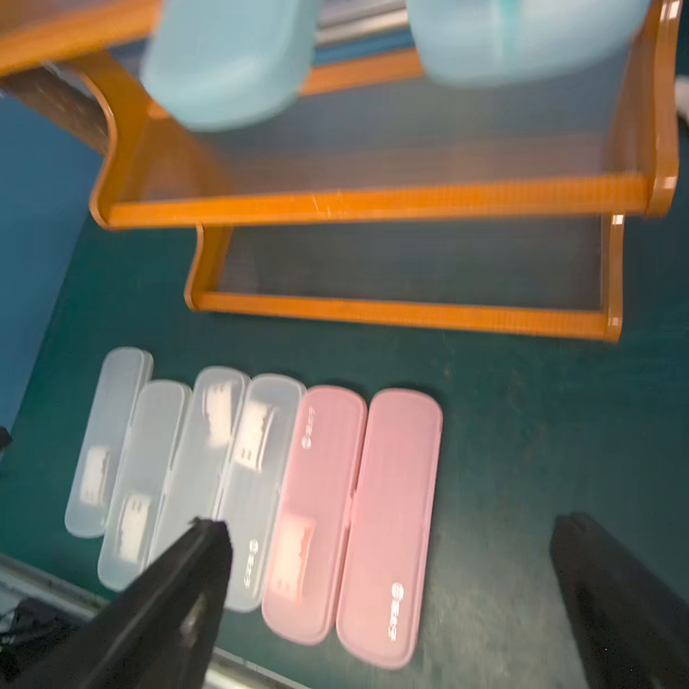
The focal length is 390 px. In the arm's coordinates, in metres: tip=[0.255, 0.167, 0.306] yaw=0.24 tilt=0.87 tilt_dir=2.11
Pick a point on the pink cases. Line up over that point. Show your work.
Pink cases: at (391, 525)
Where the gripper would land: (491, 510)
Error right in the image ≈ -0.092 m
Error up in the image ≈ -0.014 m
Image right, in the arm's axes = (cos(yaw), sin(yaw)) = (cos(0.24), sin(0.24)) = (0.971, 0.238)
Image up, in the arm's axes = (-sin(yaw), cos(yaw)) = (-0.238, 0.971)
Move = error right · image right + error up · image up = -0.092 · (0.971, 0.238) + (-0.014) · (-0.238, 0.971) = (-0.086, -0.035) m
New position = tip + move = (0.255, 0.167) + (-0.086, -0.035) = (0.169, 0.132) m
Distance to move = √((-0.086)² + (-0.035)²) = 0.093 m
Lined up already (within 0.02 m)? 0.093 ≥ 0.02, so no
